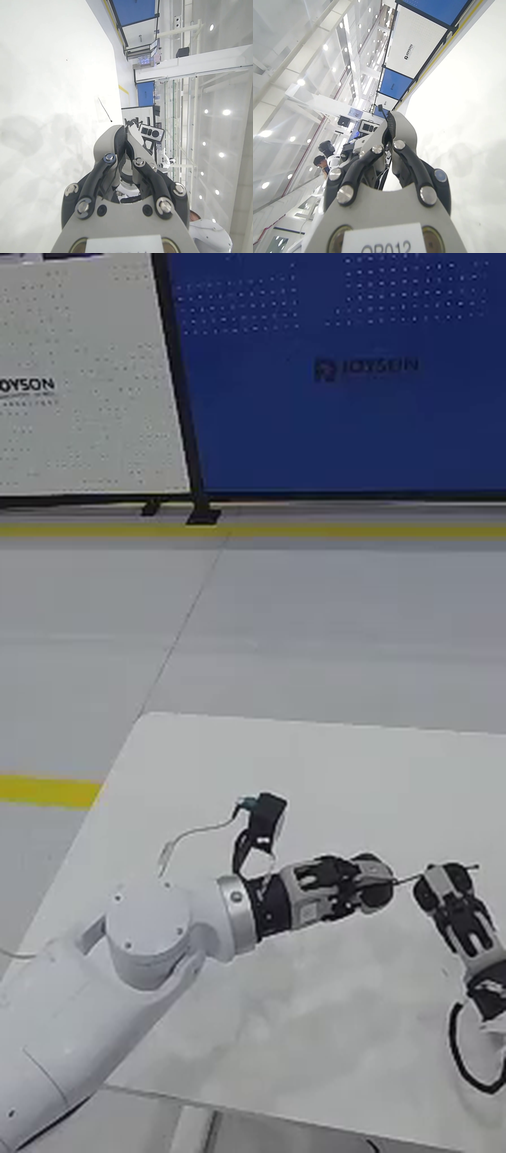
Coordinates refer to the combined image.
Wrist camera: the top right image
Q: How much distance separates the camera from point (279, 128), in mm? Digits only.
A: 5815
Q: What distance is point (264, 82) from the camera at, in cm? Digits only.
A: 507.5
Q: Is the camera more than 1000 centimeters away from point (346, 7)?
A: no
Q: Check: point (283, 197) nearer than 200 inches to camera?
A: no
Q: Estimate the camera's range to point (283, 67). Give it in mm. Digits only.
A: 5252
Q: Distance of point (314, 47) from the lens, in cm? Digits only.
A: 537.3
